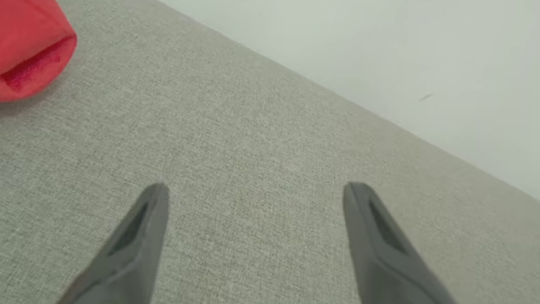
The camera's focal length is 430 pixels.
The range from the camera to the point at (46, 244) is 7.1 inches.
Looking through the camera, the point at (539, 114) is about 25.5 inches away.
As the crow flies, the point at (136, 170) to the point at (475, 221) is 11.8 inches.
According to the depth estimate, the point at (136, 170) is 9.2 inches from the camera.
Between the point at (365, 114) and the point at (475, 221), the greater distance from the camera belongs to the point at (365, 114).
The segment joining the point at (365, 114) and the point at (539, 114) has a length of 13.9 inches.
